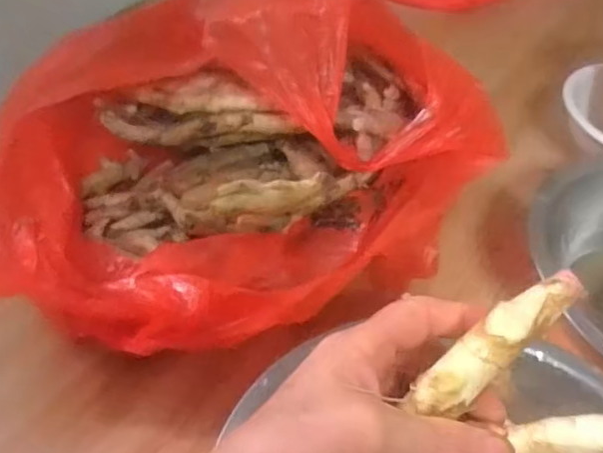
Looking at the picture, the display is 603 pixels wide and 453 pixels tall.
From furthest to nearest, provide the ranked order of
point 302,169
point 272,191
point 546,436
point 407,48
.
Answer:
point 302,169
point 407,48
point 272,191
point 546,436

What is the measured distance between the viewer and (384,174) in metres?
0.486

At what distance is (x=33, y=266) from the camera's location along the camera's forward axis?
15.51 inches

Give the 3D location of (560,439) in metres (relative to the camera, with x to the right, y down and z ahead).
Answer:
(0.102, 0.084, 0.253)

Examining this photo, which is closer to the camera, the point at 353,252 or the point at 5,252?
the point at 5,252

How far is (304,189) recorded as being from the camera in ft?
1.469

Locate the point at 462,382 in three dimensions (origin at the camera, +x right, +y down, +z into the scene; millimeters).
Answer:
(67, 65, 264)

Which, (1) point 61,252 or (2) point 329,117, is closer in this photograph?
(1) point 61,252

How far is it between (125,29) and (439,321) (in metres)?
0.449

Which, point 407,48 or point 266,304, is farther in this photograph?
point 407,48

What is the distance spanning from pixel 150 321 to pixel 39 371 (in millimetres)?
153

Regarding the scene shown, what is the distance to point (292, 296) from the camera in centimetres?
40.6

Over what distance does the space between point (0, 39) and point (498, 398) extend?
754 mm

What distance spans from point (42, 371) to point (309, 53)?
32.2 centimetres

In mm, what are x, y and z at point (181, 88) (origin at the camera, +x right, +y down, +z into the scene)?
(-108, -124, 542)

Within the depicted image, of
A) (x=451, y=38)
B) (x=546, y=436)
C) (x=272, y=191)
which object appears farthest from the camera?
(x=451, y=38)

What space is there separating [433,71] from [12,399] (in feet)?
1.331

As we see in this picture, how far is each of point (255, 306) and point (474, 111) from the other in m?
0.243

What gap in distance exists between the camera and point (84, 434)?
1.396 feet

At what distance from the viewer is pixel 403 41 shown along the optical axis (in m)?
0.481

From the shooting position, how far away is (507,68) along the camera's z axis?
78.8 centimetres

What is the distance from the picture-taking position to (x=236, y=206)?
1.373 ft

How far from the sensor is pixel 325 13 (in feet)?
1.530
